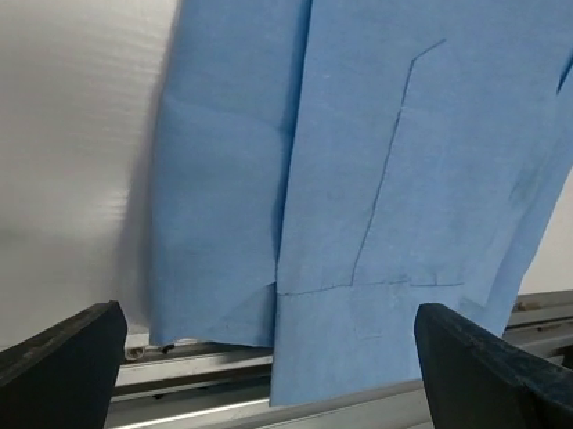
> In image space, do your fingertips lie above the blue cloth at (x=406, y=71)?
no
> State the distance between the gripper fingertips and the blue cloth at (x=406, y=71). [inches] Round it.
5 in
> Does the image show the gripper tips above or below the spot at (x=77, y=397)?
above
